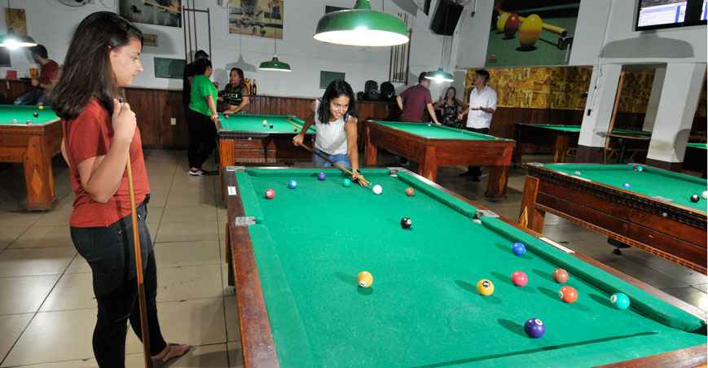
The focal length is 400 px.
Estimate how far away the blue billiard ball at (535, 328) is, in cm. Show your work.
Edge pixels: (523, 328), (545, 328)
True size ≈ 5.7 cm
Size in pixels = 545 − 523 = 22 px
Distance from the camera = focal length × true size / size in pixels = 400 × 5.7 / 22 = 103.6 cm
